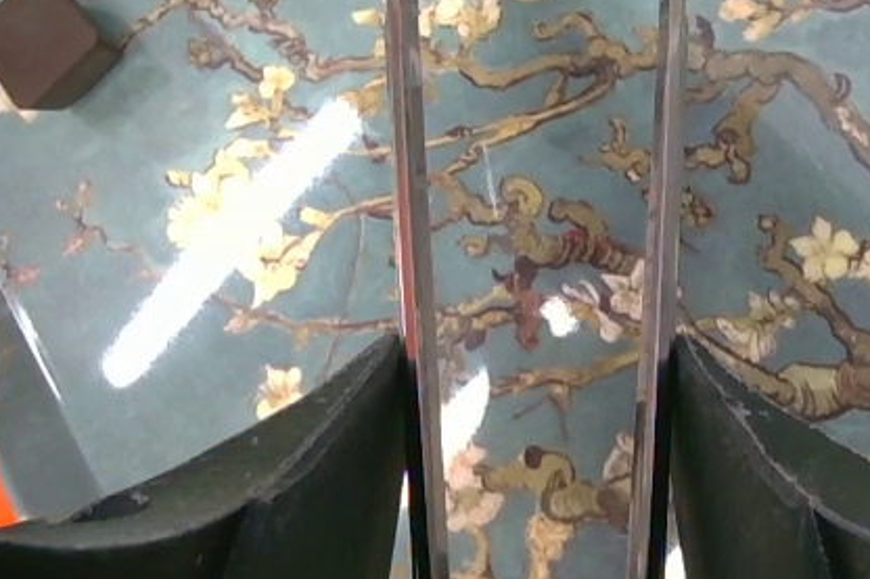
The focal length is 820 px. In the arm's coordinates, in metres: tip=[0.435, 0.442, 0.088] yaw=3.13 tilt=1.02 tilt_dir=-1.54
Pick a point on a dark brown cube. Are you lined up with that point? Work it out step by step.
Dark brown cube: pixel (40, 47)
Spot straight below the gripper: (554, 356)
Gap right in the picture: about -0.130 m
Gap up in the picture: about 0.075 m
Picture right, in the arm's axes = (cos(yaw), sin(yaw)) = (cos(3.13), sin(3.13)) = (-1.000, 0.012)
Picture up, in the arm's axes = (-sin(yaw), cos(yaw)) = (-0.012, -1.000)
Move = gap right * picture right + gap up * picture up = -0.130 * (-1.000, 0.012) + 0.075 * (-0.012, -1.000) = (0.129, -0.077) m
New position = tip + move = (0.435, 0.442) + (0.129, -0.077) = (0.564, 0.365) m
Distance to move = sqrt(0.129^2 + (-0.077)^2) = 0.150 m
Lined up (within 0.02 m)? 0.150 >= 0.02, so no
